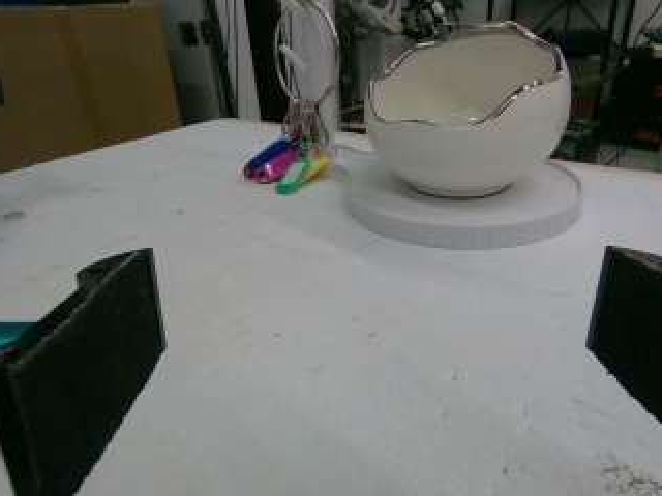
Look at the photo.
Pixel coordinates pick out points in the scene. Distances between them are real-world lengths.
Pixel 636,298 and pixel 590,238 sit about 8.6 inches from each other.
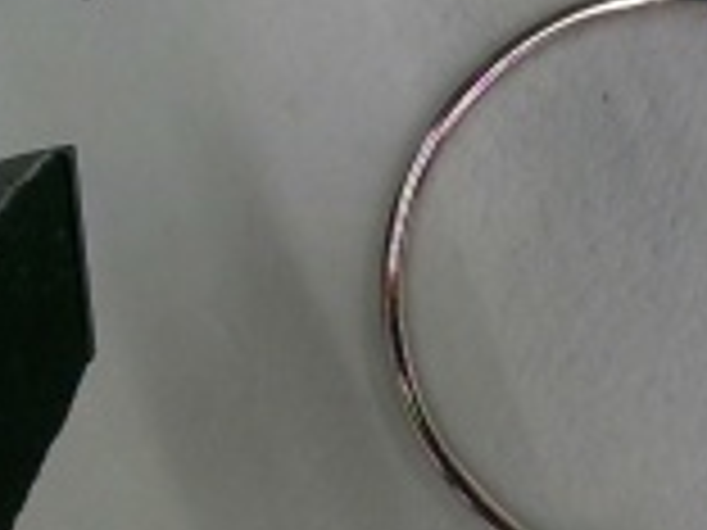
Pixel 301,323 and pixel 695,486 sit about 2.3 inches from each other.
